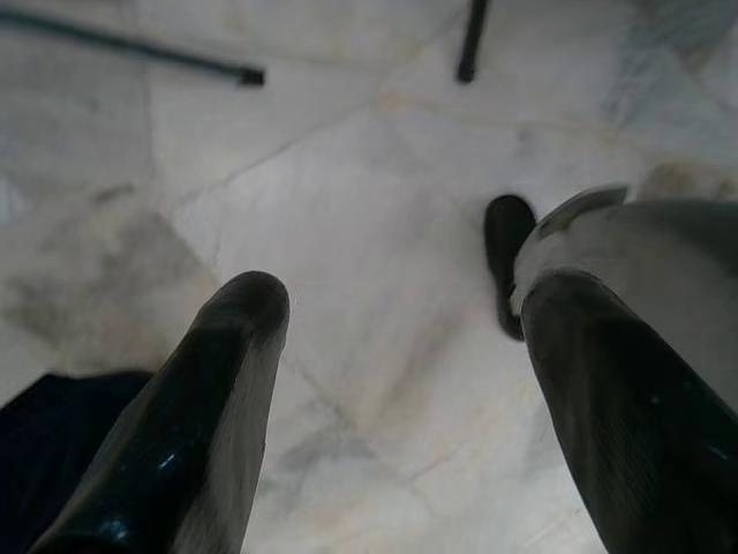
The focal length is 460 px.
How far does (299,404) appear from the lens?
648 mm

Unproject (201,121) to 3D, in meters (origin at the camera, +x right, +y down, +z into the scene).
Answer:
(-0.219, -0.201, 0.589)

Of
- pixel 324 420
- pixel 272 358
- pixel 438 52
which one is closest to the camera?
pixel 272 358

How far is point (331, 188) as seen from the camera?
23.85 inches

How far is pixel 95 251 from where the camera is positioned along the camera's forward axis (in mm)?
632

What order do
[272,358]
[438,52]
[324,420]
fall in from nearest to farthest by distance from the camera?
1. [272,358]
2. [438,52]
3. [324,420]

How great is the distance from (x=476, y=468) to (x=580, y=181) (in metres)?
0.405

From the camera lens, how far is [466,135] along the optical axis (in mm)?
583

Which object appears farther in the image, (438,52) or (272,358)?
(438,52)

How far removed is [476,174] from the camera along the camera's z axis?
58.9 cm

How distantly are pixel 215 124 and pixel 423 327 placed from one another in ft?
1.235

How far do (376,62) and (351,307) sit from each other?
311 mm

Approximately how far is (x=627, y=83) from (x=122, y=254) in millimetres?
687

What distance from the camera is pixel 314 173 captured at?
60.1cm

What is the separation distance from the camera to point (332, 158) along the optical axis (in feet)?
1.966

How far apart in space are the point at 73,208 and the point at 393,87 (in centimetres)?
45.9

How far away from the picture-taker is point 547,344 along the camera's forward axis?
9.1 centimetres

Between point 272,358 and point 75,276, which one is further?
point 75,276

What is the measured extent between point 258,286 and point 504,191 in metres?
0.543

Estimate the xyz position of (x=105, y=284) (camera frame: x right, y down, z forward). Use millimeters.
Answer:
(-371, 7, 638)

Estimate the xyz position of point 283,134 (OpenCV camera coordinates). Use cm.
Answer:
(-11.3, -18.3, 58.6)

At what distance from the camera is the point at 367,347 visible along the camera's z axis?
630 mm

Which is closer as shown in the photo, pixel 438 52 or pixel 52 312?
pixel 438 52
